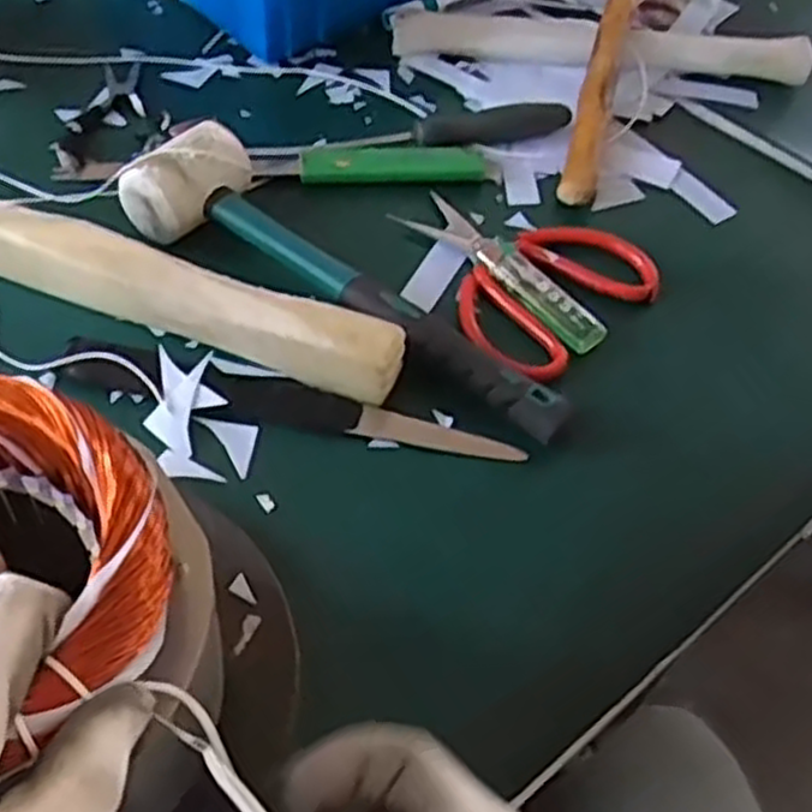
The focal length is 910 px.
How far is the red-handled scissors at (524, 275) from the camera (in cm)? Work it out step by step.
Opposite edges: (388, 216), (660, 279)
Real size across the line of sight ≈ 16.5 cm
Size in the image = sqrt((660 - 388)^2 + (279 - 216)^2) = 279 px
Distance from the camera = focal length * real size / size in the image = 910 * 16.5 / 279 = 53.8 cm
